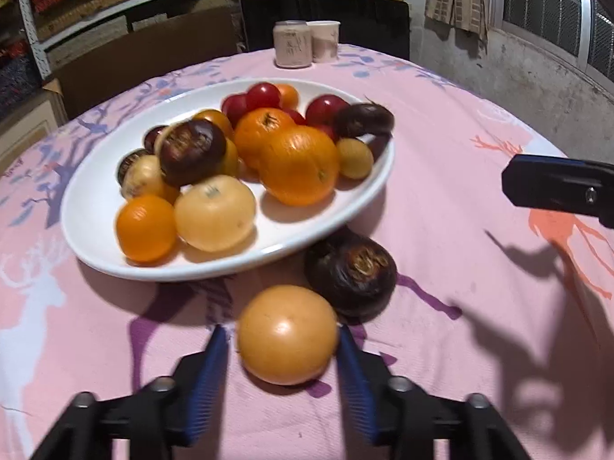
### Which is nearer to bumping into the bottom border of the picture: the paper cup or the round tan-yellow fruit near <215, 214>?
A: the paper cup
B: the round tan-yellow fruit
B

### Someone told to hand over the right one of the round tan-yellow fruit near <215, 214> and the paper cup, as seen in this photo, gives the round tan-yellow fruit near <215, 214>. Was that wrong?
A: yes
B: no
A

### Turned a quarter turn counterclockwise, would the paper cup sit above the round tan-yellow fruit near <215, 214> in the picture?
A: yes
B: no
A

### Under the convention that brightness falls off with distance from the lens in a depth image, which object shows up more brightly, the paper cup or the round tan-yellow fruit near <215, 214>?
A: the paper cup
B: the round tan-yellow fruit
B

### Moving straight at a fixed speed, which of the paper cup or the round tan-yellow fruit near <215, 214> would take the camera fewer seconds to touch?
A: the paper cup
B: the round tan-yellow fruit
B

